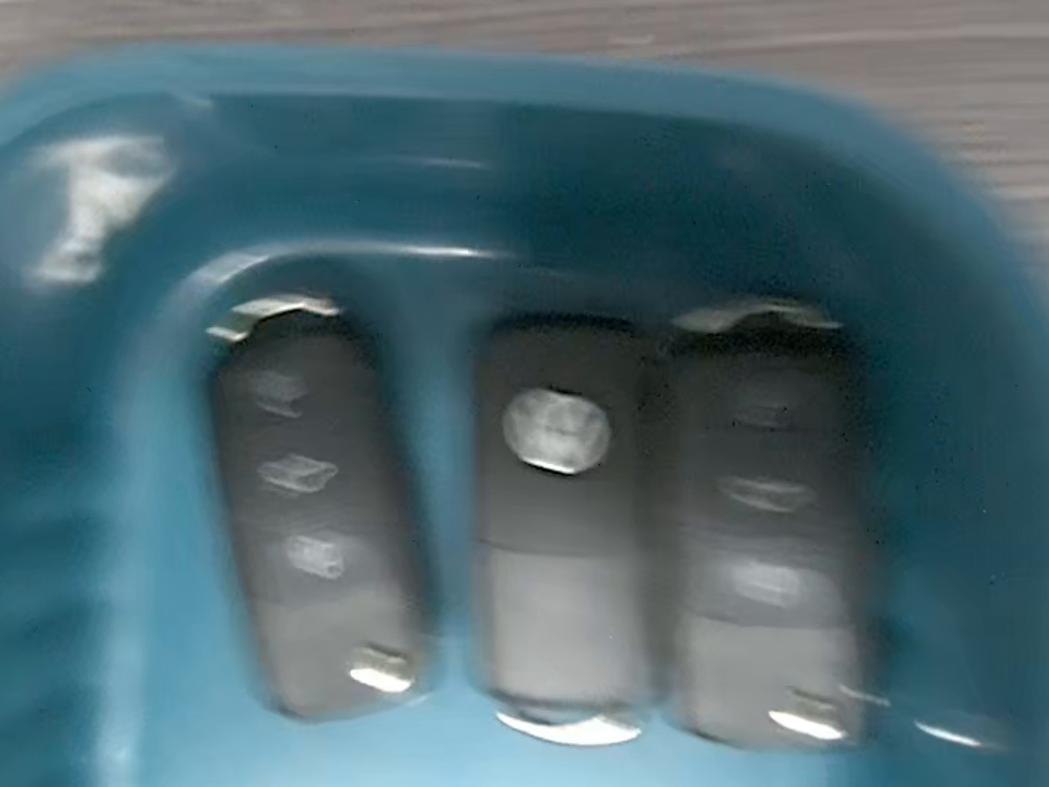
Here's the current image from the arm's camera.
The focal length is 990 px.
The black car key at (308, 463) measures 0.030 metres across.
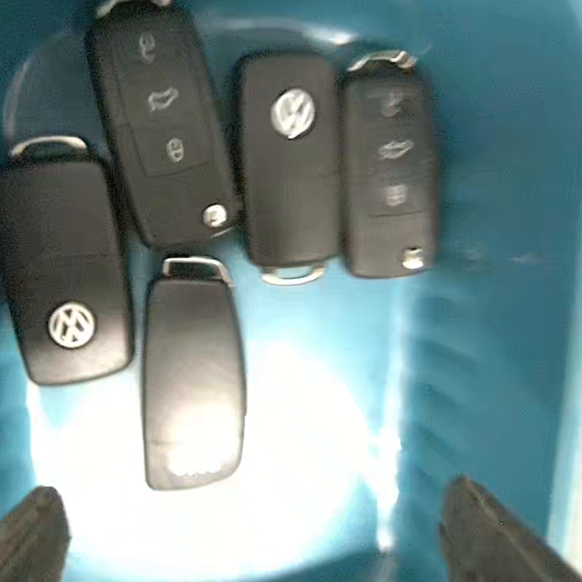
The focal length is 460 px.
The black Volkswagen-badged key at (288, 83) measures 0.029 metres across.
